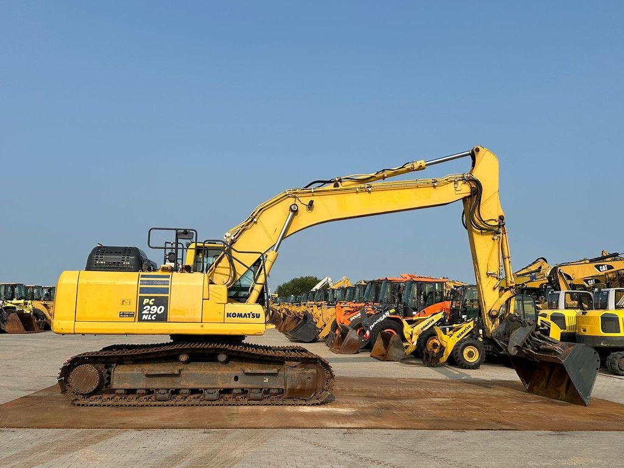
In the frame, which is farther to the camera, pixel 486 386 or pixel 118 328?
pixel 486 386

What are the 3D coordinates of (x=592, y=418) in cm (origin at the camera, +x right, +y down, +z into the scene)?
(467, 308, 950)

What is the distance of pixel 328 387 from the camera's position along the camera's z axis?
10.1 m

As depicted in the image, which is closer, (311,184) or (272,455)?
(272,455)

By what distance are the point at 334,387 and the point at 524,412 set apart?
388 centimetres

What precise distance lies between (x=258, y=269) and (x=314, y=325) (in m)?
14.3

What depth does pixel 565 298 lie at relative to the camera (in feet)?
62.4

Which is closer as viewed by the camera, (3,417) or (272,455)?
(272,455)

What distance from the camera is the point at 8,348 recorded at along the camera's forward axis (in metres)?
20.6

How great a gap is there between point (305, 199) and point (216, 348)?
4.14 meters

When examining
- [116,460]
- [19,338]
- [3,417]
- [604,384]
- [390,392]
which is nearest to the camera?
[116,460]

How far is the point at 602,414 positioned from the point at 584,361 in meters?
1.10

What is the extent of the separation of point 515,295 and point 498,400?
15.1 ft

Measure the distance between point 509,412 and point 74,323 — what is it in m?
7.56

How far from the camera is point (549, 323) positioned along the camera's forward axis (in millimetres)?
16047

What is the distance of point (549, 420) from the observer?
934cm

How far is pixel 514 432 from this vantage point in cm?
837

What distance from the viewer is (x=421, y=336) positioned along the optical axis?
18.0 meters

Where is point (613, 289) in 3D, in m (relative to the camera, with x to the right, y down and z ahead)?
(8.54, 1.56, 16.16)

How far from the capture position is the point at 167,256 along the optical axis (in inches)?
419

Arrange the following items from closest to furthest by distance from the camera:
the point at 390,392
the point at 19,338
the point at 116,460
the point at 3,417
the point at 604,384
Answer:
the point at 116,460, the point at 3,417, the point at 390,392, the point at 604,384, the point at 19,338

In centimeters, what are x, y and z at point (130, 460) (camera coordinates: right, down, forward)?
(-212, 264, 667)

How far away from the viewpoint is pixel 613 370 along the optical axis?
15172 mm
